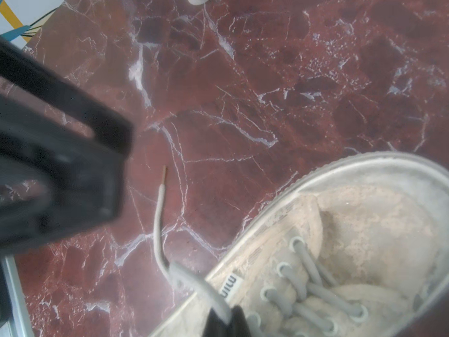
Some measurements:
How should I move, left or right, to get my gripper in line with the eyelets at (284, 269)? Right, no doubt.
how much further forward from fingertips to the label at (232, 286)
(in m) 0.028 metres ahead.
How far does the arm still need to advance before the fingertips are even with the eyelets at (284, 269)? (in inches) About 1.2 inches.
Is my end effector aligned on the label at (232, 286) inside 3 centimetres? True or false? true
